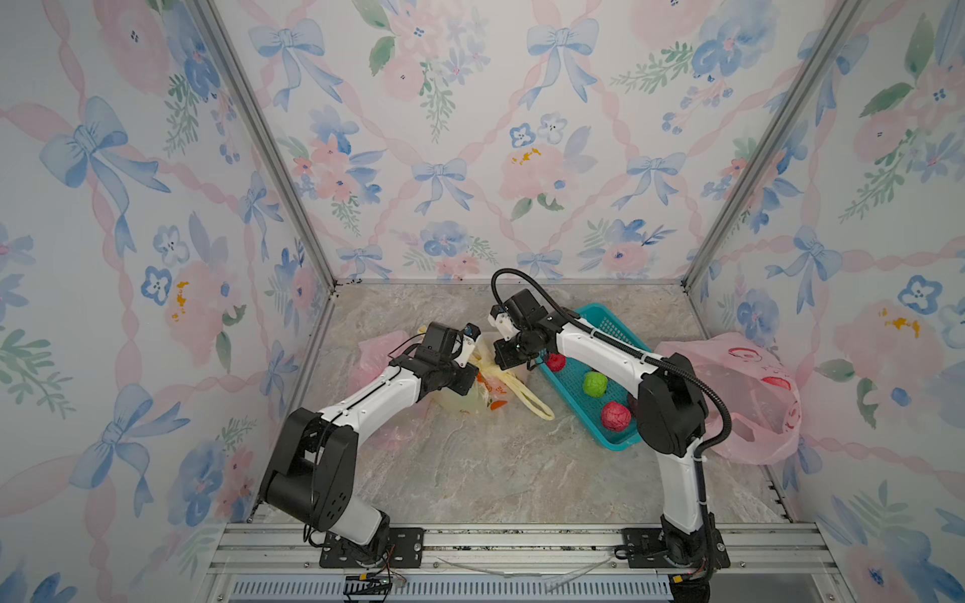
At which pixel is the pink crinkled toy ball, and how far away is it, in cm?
(615, 416), 87.6 cm
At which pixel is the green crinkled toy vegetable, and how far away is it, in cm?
(595, 384), 93.2 cm
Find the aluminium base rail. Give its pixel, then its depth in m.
(476, 557), 0.753 m
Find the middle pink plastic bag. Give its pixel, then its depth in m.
(372, 354), 0.856 m
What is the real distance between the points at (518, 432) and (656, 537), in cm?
35.1
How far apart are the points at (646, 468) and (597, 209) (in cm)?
69.0
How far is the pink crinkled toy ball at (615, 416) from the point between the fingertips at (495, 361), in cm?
31.0
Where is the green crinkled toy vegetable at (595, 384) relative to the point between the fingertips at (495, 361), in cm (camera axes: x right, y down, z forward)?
24.8, 5.8, -0.1
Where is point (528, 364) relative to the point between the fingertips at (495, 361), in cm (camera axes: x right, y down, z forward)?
7.1, -0.4, -10.9
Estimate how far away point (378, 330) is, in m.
1.112
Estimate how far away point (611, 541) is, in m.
0.777
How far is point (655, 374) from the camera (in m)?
0.552
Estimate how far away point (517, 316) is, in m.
0.769
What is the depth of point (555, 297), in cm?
120.0
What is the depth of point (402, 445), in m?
0.892
